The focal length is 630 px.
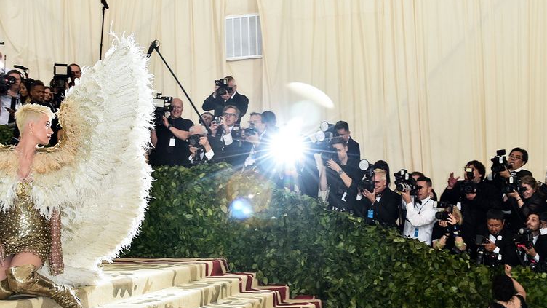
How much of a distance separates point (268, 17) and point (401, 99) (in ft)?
8.27

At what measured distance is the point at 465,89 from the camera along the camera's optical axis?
9.35 metres

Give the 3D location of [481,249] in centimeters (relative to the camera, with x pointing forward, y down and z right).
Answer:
(614, 93, 203)

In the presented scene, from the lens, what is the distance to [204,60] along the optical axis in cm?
1062

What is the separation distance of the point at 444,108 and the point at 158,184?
15.7 feet

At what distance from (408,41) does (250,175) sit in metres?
4.33

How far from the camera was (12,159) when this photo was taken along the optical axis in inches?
135

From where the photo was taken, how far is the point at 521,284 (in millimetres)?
5738

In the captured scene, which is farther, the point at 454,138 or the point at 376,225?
the point at 454,138

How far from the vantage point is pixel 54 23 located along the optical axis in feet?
37.6

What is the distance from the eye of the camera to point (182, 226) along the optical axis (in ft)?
21.3

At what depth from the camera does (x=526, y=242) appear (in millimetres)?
6094

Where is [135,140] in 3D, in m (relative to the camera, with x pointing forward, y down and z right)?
(3.72, -0.08, -0.82)

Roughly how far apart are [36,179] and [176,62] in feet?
24.4

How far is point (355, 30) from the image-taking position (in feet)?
32.3

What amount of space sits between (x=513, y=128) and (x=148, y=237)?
5.54 meters

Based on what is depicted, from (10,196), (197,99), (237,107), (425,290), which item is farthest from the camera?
(197,99)

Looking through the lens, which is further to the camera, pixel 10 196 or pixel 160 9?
pixel 160 9

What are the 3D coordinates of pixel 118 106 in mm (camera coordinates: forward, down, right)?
(3656, -274, -898)

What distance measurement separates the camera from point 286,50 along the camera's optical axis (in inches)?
398

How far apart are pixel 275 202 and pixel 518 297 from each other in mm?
2418

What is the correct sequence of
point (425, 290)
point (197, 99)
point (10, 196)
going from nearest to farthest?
point (10, 196) → point (425, 290) → point (197, 99)
